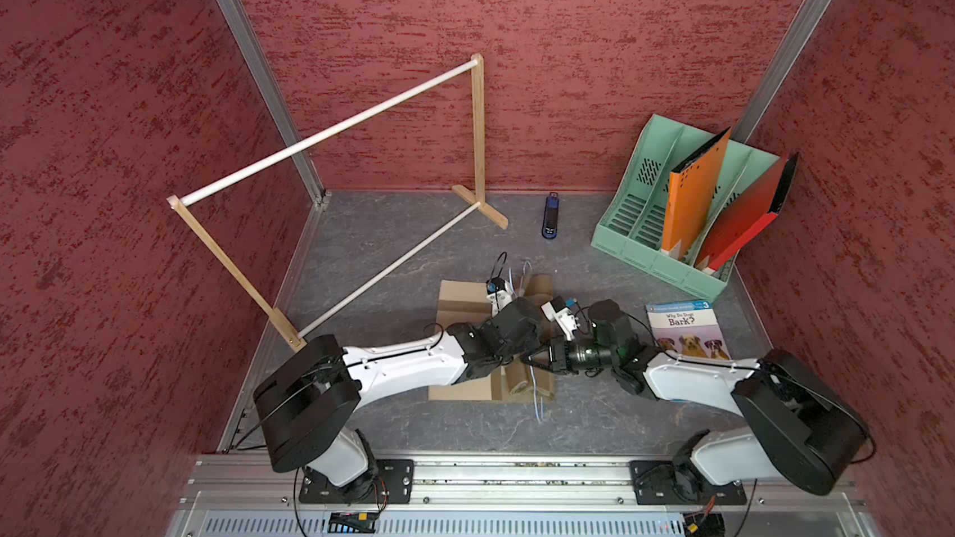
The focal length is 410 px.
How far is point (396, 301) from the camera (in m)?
1.00
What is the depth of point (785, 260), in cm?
94.8
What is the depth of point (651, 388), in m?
0.64
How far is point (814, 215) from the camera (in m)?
0.86
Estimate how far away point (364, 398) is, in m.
0.46
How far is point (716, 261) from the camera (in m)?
0.92
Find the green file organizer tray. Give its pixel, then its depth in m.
(630, 225), 1.151 m
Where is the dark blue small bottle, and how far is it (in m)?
(549, 229), 1.120 m
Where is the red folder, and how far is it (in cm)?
(776, 180), 83.6 cm
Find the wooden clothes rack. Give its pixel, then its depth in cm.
(294, 338), 89.6 cm
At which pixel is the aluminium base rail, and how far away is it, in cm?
(602, 484), 76.6 cm
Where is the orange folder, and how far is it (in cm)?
(690, 190), 87.2 cm
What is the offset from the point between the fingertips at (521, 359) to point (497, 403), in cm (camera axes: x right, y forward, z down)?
-4.8, 3.3, 10.3
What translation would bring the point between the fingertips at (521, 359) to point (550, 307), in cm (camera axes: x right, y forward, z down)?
5.9, 0.4, -10.3
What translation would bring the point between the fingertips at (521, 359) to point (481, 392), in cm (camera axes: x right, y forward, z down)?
-8.2, 3.9, 8.2
